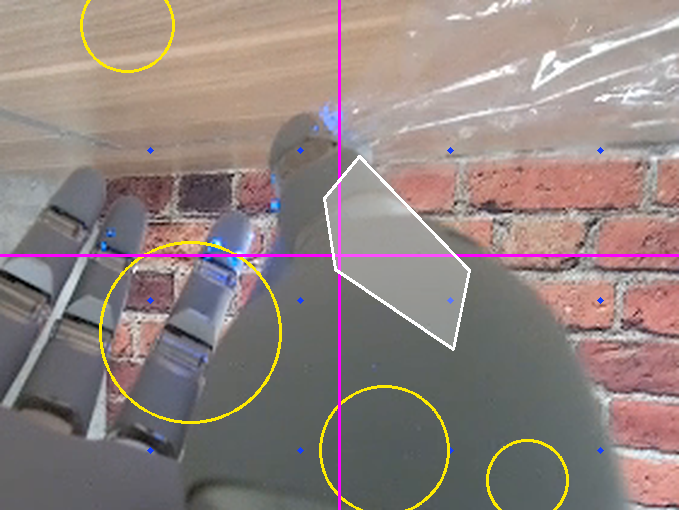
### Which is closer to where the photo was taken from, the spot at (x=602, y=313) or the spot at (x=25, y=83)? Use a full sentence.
From the camera's viewpoint, the closer of the spot at (x=602, y=313) and the spot at (x=25, y=83) is the spot at (x=25, y=83).

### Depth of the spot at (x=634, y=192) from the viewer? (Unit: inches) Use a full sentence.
The spot at (x=634, y=192) is at a depth of 30.4 inches.

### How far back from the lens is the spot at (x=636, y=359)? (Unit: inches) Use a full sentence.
The camera is separated from the spot at (x=636, y=359) by 30.6 inches.

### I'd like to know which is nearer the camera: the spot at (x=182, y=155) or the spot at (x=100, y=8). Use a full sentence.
Between the spot at (x=182, y=155) and the spot at (x=100, y=8), the lens is nearest to the spot at (x=100, y=8).

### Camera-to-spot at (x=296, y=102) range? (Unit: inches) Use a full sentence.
From where the picture was taken, the spot at (x=296, y=102) is about 16.1 inches away.

